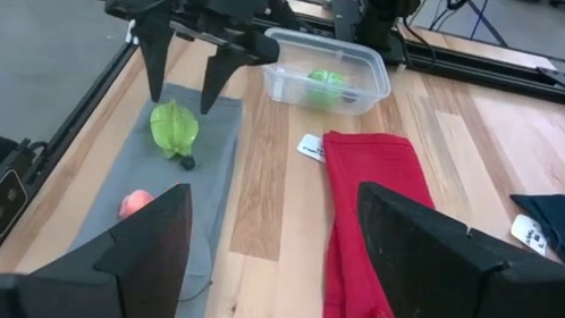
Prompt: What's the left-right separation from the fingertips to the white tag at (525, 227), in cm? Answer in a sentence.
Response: Measured left/right from the fingertips, the white tag at (525, 227) sits 31.0 cm right.

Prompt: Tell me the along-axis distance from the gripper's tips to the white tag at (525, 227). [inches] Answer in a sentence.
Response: Looking down the gripper's axis, the fingertips are behind the white tag at (525, 227) by 9.9 in.

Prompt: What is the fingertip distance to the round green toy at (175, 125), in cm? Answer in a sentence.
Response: From the fingertips, the distance to the round green toy at (175, 125) comes to 28.0 cm.

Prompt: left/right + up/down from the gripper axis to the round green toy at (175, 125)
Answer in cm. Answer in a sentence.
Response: In the gripper frame, pointing the fingers straight at the round green toy at (175, 125) calls for a shift of 7.8 cm left and 7.0 cm down.

